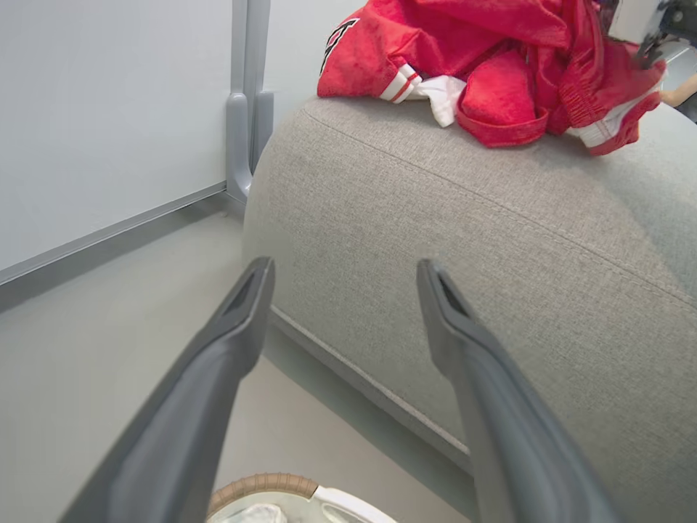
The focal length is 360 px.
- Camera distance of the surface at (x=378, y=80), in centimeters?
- About 28.9 cm from the camera.
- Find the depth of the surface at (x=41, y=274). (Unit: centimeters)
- The camera is 49.1 cm from the surface at (x=41, y=274).
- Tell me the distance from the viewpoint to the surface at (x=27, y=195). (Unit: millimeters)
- Depth: 382 mm.
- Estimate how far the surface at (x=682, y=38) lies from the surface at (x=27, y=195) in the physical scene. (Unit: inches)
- Estimated: 23.8 in.
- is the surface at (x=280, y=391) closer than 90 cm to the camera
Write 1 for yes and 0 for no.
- 1
